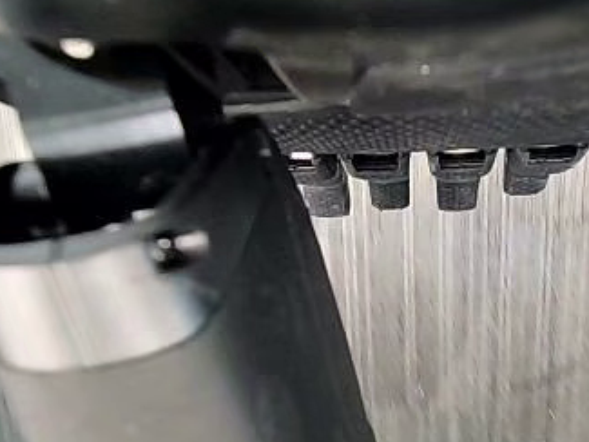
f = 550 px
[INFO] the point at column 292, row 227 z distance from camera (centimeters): 7
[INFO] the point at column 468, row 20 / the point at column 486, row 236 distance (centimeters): 57
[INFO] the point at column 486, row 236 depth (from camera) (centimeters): 58
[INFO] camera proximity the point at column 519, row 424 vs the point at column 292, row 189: point at column 292, row 189
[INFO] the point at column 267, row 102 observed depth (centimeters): 7
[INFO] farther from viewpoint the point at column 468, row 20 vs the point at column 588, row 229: point at column 588, row 229
